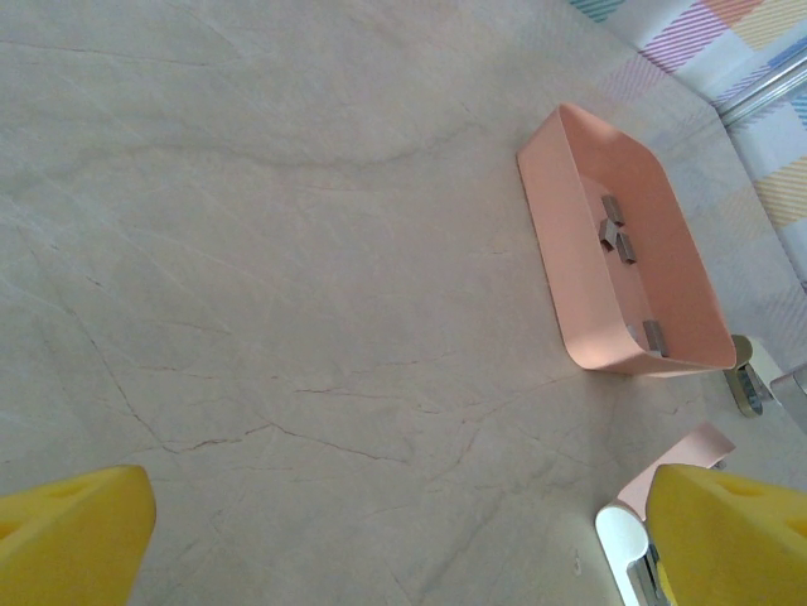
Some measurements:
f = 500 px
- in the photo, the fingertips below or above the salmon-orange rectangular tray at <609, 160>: below
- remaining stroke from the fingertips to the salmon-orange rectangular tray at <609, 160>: 0.33 metres
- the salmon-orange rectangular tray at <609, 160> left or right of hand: right
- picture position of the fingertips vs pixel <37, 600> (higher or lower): higher
